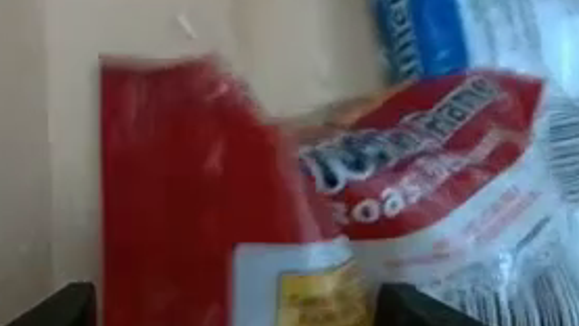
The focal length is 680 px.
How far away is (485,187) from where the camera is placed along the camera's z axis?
0.403ft

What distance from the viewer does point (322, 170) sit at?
11.0cm

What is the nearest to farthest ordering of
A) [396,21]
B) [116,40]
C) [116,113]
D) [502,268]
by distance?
[116,113], [502,268], [116,40], [396,21]

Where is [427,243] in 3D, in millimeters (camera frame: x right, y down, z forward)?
(21, 13, 113)

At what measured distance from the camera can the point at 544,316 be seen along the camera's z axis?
0.396ft

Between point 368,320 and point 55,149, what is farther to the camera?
point 55,149

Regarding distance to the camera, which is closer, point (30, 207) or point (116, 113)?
point (116, 113)

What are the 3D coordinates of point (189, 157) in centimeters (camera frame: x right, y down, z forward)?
(-1.3, -0.1, 8.6)

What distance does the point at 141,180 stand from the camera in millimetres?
86

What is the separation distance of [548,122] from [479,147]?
61 millimetres

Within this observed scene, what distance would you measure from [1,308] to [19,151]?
3.0cm

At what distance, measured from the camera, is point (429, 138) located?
0.406 ft

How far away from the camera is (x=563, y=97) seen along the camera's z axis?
0.606 feet

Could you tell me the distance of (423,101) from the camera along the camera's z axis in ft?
0.43

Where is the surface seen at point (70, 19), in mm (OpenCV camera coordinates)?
(-47, -31, 140)

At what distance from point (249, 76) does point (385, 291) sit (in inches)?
2.99

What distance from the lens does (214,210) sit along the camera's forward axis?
0.09m

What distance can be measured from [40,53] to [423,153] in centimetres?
7.7

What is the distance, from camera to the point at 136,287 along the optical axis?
86 mm

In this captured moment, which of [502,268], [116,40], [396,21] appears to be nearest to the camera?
[502,268]
